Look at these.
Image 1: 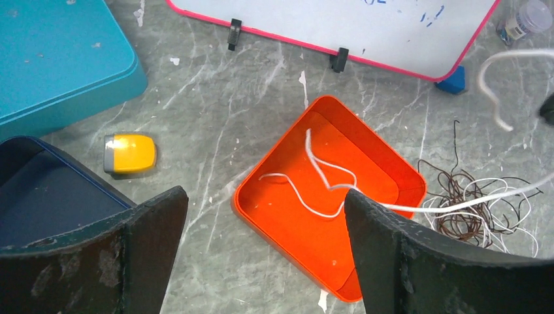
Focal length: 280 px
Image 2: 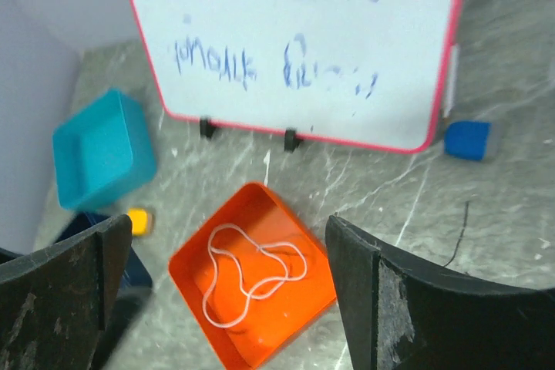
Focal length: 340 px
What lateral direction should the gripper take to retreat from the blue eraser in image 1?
left
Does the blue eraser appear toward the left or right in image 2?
right
